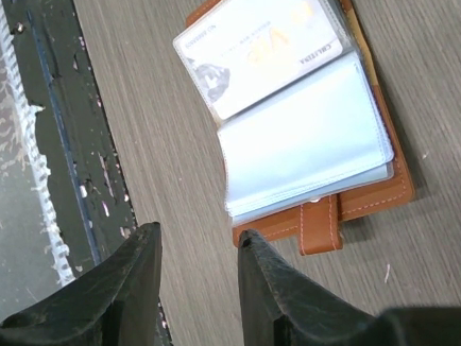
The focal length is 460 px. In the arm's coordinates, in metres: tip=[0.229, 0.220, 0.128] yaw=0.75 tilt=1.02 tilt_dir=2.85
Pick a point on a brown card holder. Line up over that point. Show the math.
Brown card holder: at (310, 220)
Spot straight below the gripper: (327, 211)
Offset right in the image ≈ -0.008 m
Offset up in the image ≈ -0.005 m
Image right, in the arm's axes = (cos(yaw), sin(yaw)) = (cos(0.75), sin(0.75)) = (0.732, 0.682)
Image up, in the arm's axes = (-sin(yaw), cos(yaw)) = (-0.682, 0.732)
Move = offset right · image right + offset up · image up = -0.008 · (0.732, 0.682) + (-0.005) · (-0.682, 0.732) = (-0.002, -0.009) m
Goal = tip + move = (0.229, 0.220) + (-0.002, -0.009) = (0.227, 0.211) m
Length of the move = √((-0.002)² + (-0.009)²) = 0.009 m
Lined up to begin with (within 0.02 m)? 0.009 < 0.02, so yes
